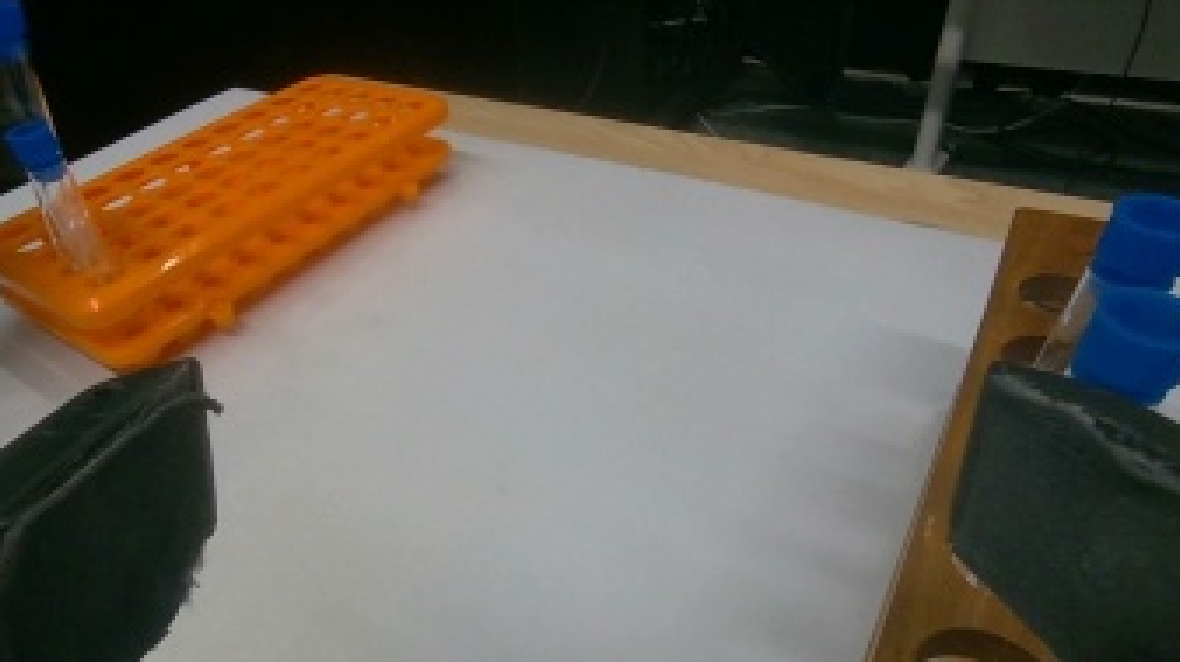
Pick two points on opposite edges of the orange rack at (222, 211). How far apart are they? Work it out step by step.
Real span ≈ 24.1 cm
Opposite edges: (29, 316), (443, 119)
Apparent span = √((443 − 29)² + (316 − 119)²) = 458 px
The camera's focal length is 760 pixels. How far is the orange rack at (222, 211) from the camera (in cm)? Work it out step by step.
Depth = focal length × real span ÷ apparent span = 760 × 24.1 ÷ 458 = 40.0 cm
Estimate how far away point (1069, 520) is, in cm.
7.0
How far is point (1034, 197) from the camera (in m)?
0.420
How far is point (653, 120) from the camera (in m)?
1.764
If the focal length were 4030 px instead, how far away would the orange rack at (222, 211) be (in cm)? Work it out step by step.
Depth = focal length × real span ÷ apparent span = 4030 × 24.1 ÷ 458 = 212.1 cm
